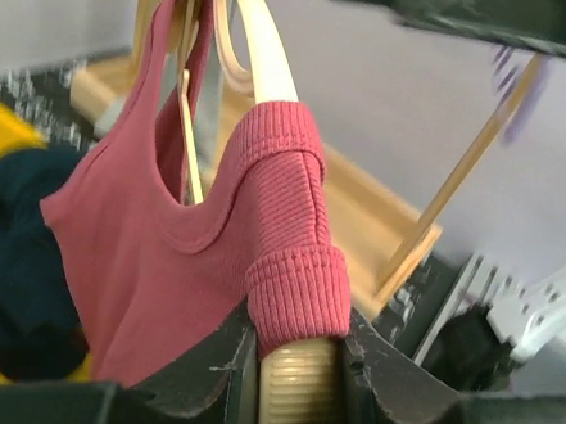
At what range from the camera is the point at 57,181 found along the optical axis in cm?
49.0

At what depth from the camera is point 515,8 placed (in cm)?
16.2

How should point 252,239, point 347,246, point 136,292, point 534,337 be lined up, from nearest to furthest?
1. point 252,239
2. point 136,292
3. point 534,337
4. point 347,246

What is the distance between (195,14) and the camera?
244 millimetres

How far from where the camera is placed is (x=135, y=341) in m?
0.20

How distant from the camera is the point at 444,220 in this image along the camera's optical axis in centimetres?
86.3

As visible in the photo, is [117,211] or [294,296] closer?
[294,296]

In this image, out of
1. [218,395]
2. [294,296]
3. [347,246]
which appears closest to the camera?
[218,395]

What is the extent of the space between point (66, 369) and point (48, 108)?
444mm

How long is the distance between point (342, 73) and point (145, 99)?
2.152 feet

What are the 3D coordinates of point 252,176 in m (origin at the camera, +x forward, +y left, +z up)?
(0.135, 0.008, 0.009)

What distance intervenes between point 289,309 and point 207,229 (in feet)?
0.20

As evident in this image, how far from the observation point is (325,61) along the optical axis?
2.818 feet

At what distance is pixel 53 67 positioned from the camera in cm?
84.7

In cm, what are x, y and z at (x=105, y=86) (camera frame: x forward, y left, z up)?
(81.8, 28.0, 19.7)

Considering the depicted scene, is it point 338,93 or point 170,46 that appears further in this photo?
point 338,93

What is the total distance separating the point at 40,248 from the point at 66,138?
0.33m

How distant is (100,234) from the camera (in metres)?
0.26

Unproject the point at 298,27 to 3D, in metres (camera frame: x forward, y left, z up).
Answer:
(0.861, -0.027, 0.310)

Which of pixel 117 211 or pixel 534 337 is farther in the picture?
pixel 534 337

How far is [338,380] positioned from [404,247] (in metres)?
0.60

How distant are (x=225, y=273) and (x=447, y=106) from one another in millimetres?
707

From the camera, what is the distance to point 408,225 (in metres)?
0.79
